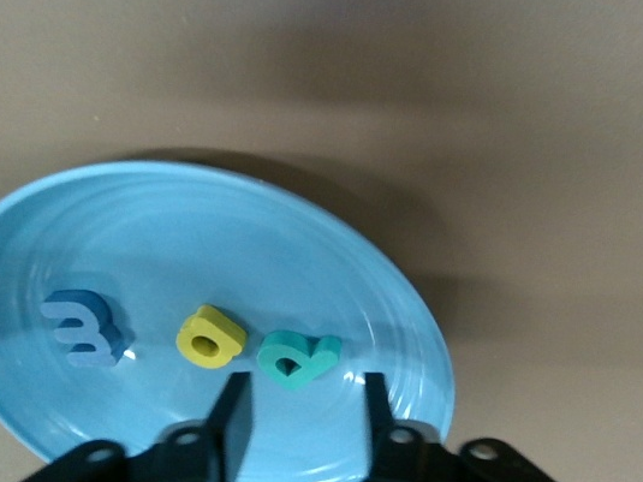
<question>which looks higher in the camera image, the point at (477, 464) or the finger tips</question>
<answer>The finger tips.</answer>
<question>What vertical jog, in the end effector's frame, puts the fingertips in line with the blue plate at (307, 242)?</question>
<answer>Up 55 millimetres.</answer>
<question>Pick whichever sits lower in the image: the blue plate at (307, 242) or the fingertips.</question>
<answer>The fingertips.</answer>
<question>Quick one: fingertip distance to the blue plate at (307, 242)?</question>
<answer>Around 55 millimetres.</answer>
